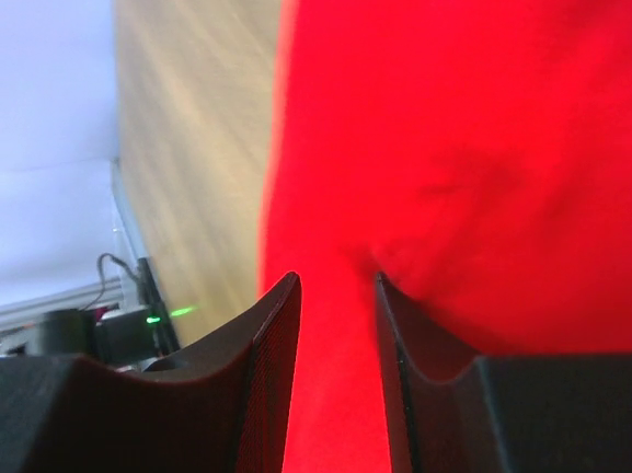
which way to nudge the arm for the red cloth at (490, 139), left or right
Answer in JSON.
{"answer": "right"}

